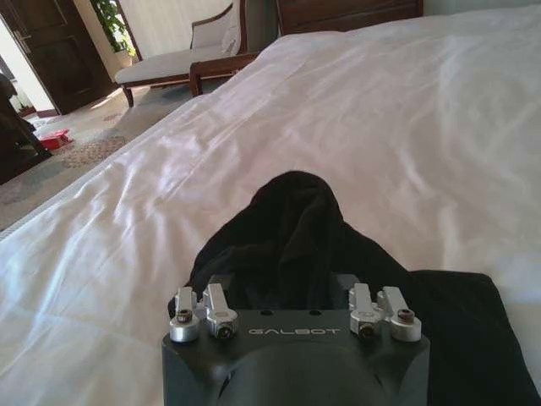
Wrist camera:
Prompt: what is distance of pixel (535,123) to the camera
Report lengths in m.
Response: It's roughly 0.474 metres from the lens.

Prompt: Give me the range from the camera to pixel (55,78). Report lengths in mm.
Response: Around 4135 millimetres.

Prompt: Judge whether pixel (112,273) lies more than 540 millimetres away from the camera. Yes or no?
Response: no

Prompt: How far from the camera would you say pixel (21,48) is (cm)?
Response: I'd estimate 380.9 centimetres.

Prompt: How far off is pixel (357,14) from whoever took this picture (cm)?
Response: Around 261.1 centimetres.

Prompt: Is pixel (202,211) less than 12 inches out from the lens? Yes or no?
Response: no

